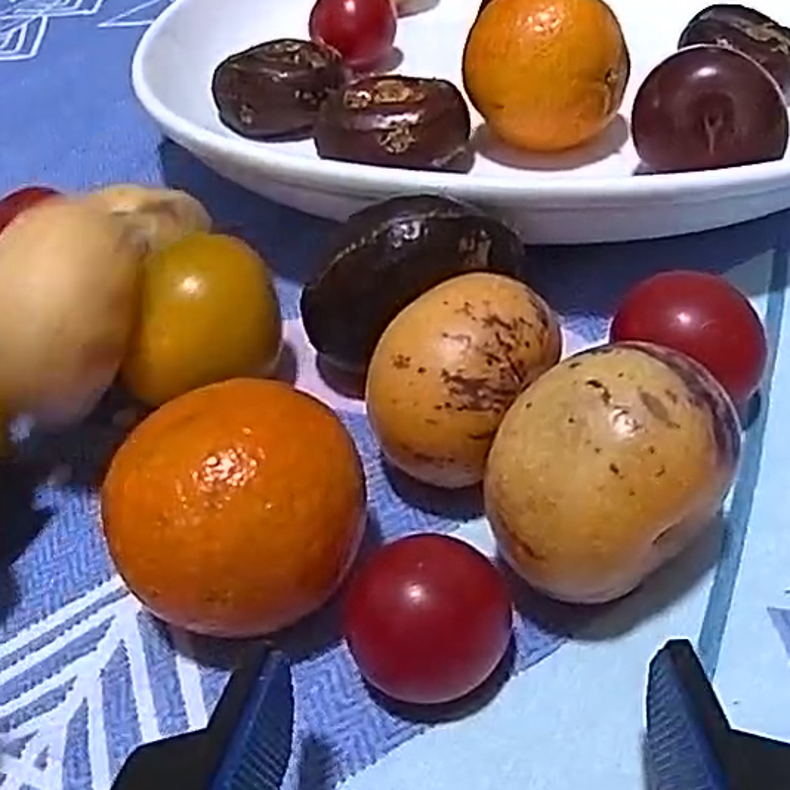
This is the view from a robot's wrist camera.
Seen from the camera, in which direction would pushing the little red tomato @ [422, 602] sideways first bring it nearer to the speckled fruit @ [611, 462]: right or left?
right
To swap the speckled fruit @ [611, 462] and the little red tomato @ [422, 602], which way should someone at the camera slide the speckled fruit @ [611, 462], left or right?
left
